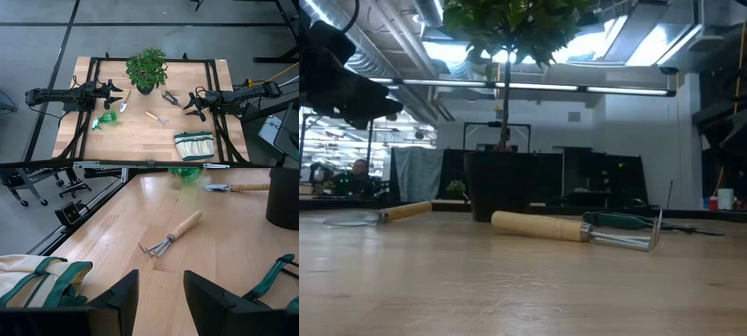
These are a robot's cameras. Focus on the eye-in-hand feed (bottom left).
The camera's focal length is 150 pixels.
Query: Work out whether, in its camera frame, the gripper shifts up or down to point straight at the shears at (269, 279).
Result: down
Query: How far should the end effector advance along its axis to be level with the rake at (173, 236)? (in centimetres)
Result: roughly 17.1 centimetres
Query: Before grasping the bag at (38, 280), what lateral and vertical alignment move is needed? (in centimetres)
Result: 14.6 centimetres left, 4.2 centimetres down
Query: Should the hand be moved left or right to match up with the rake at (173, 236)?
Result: right
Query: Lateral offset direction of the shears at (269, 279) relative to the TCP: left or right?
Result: right
